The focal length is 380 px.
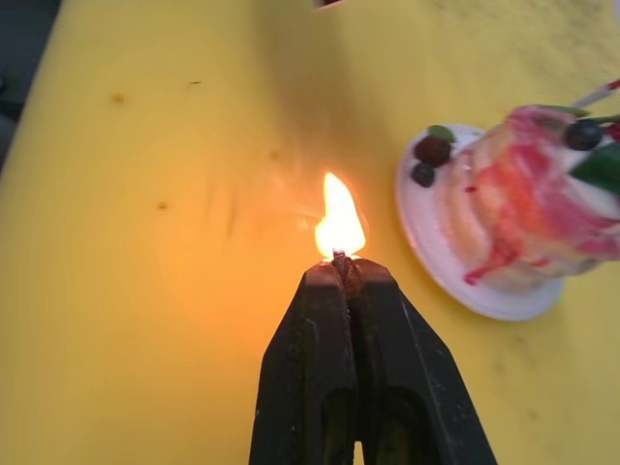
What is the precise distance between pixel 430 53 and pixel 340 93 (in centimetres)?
9.7

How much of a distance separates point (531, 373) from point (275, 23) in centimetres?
25.7

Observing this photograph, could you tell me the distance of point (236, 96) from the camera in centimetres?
20.4

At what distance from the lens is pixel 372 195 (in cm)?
21.5

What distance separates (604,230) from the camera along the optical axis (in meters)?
0.159

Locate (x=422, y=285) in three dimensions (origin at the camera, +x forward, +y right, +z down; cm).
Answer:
(20.6, 6.1, 3.0)

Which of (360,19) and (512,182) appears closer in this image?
(512,182)

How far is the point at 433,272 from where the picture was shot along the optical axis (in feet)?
0.636

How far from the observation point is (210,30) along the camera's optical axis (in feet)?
0.704

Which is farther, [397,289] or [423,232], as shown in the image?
[423,232]

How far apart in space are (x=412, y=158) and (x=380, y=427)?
17.6 cm

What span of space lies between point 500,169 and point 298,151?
100 millimetres

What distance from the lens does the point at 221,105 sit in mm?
199

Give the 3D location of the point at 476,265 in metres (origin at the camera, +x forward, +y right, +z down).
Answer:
(0.194, 0.085, 0.018)

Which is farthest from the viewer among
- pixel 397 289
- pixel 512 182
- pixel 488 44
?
pixel 488 44

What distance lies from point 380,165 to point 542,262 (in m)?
0.099

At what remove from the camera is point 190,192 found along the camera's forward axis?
17.6cm

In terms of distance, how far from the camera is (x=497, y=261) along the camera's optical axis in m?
0.186

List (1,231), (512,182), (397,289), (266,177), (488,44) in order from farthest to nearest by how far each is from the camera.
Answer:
(488,44), (266,177), (512,182), (1,231), (397,289)

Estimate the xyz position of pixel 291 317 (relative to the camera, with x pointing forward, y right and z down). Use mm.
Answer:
(76, -4, 17)

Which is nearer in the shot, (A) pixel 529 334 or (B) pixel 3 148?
(B) pixel 3 148

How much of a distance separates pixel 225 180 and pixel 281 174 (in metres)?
0.029

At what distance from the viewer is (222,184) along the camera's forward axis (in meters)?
0.183
